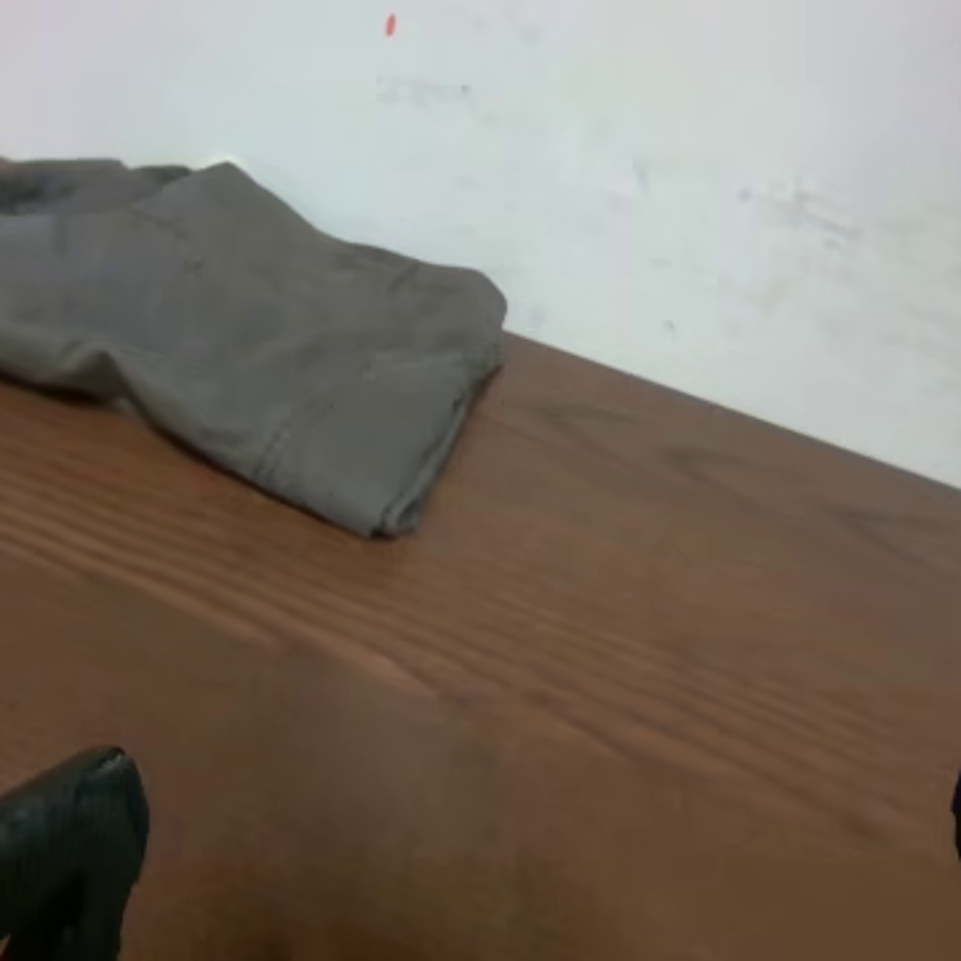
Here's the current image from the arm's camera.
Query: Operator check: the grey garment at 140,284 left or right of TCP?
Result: Should be left.
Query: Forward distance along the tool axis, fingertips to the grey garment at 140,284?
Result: 36 centimeters from the fingertips.
